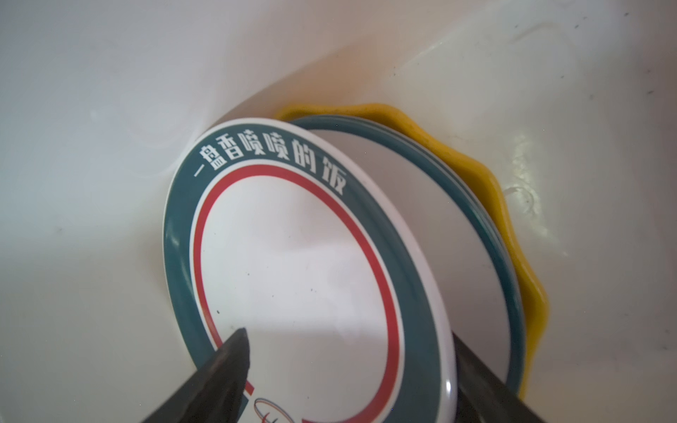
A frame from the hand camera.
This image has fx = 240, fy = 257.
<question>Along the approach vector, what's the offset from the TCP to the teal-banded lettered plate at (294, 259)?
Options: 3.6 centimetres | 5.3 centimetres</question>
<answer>3.6 centimetres</answer>
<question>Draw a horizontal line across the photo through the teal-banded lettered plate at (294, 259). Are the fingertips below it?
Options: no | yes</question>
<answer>yes</answer>
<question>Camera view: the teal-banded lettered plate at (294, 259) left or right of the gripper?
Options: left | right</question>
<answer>left</answer>
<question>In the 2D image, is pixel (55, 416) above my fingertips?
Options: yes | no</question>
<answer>no</answer>
